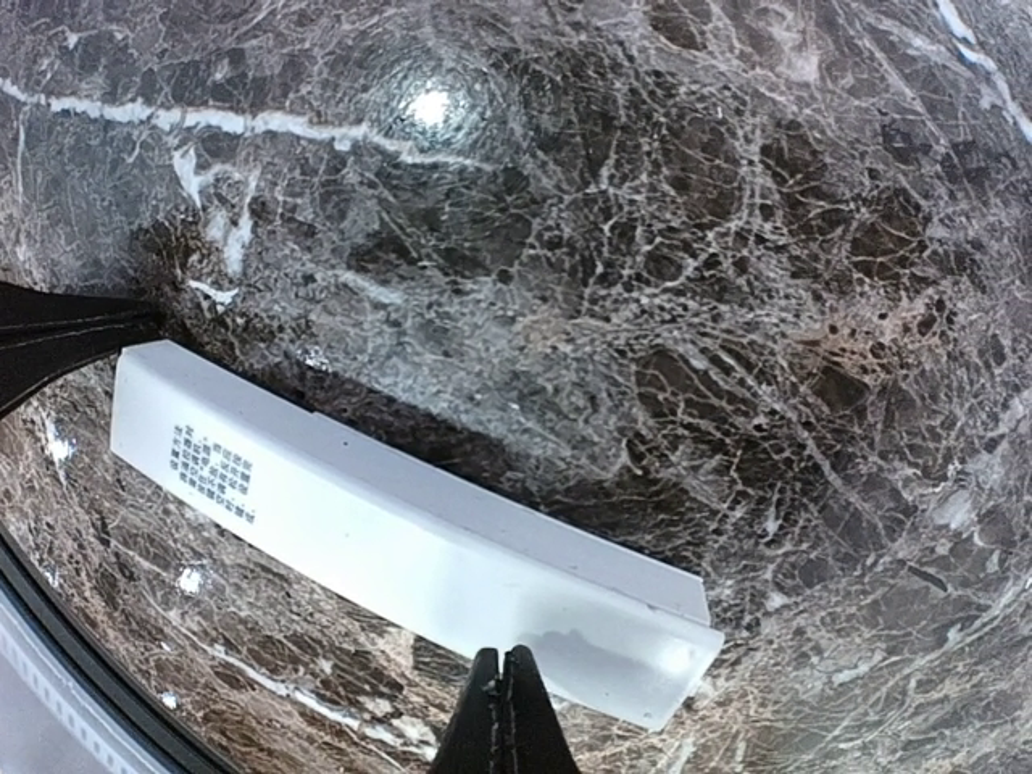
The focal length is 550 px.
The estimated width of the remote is 1.3 in.
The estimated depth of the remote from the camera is 4.1 in.
